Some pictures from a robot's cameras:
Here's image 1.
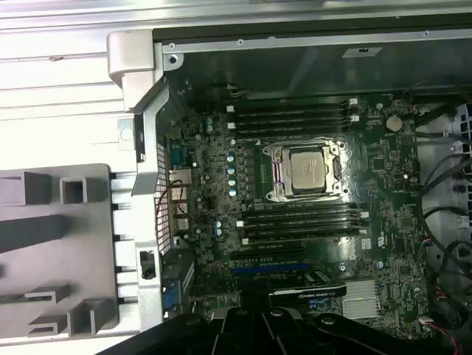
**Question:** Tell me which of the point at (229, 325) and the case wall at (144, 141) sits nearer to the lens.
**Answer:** the point at (229, 325)

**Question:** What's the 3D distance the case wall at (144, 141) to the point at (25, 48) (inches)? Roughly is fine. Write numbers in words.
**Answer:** twelve inches

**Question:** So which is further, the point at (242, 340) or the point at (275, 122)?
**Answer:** the point at (275, 122)

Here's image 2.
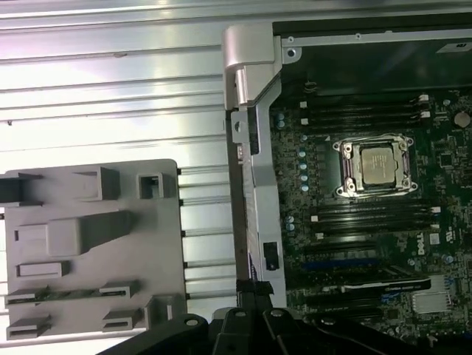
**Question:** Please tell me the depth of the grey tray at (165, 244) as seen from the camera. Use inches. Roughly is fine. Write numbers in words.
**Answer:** fourteen inches

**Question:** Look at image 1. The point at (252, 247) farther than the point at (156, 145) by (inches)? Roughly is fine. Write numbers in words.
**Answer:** five inches

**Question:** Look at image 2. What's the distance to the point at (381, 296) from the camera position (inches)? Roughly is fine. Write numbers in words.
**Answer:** fourteen inches

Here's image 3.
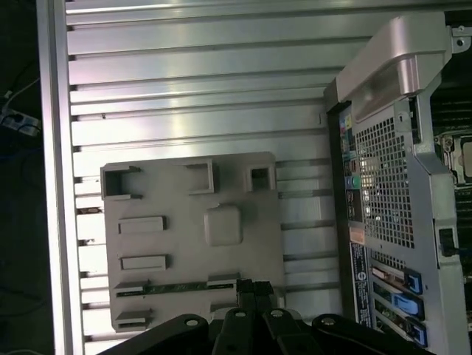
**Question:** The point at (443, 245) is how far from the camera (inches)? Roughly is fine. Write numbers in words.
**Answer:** eight inches

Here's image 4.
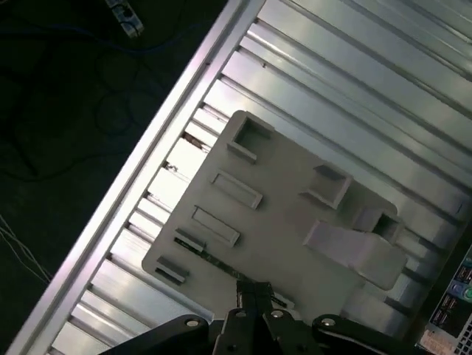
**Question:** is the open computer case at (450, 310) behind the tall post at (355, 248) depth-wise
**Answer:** yes

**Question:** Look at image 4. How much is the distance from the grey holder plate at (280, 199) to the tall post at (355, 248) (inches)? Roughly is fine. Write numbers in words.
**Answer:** five inches

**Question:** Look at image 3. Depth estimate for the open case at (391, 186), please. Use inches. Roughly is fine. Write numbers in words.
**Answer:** ten inches

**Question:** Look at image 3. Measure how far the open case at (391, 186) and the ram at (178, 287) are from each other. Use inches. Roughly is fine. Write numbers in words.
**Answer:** ten inches

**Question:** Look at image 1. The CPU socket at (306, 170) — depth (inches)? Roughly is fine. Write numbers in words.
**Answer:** fourteen inches

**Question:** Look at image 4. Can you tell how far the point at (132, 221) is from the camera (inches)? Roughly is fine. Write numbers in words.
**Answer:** thirteen inches

